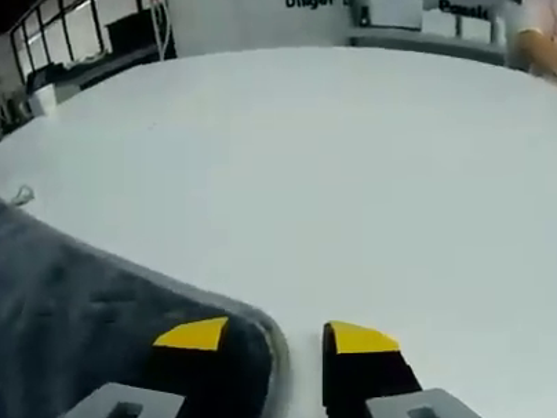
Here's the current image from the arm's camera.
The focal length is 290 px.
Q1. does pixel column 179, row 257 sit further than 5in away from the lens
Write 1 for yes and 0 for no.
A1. 1

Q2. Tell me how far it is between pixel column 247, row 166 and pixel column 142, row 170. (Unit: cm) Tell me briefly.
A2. The distance separating pixel column 247, row 166 and pixel column 142, row 170 is roughly 11.0cm.

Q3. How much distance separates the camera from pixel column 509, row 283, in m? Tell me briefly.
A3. Along the camera's viewing axis, pixel column 509, row 283 is 0.125m out.

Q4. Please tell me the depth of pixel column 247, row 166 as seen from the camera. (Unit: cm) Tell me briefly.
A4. Pixel column 247, row 166 sits 25.0cm from the camera.

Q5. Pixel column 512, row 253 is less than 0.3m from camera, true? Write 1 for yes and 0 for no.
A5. 1

